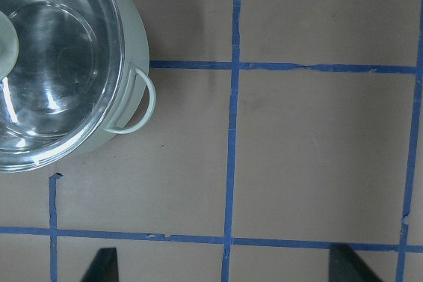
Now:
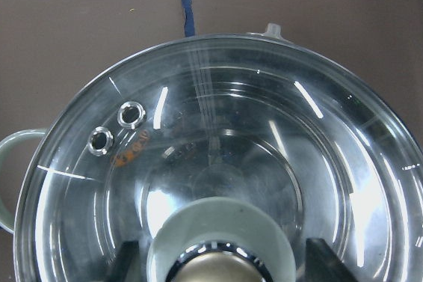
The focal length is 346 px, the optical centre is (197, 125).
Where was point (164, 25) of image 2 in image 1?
out of view
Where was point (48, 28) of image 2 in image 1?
out of view
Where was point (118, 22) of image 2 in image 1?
out of view
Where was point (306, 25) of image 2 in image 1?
out of view
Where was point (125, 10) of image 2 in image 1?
out of view
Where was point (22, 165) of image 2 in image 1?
out of view
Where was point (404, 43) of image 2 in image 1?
out of view
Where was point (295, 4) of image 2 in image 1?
out of view
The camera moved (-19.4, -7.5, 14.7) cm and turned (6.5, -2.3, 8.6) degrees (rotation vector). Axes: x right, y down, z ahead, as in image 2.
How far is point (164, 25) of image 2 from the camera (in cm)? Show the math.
Match in image 1: out of view, so can't triangulate
Depth by eye ≈ 33.4 cm
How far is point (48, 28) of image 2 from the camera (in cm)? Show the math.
Match in image 1: out of view, so can't triangulate
Depth by eye ≈ 34.4 cm
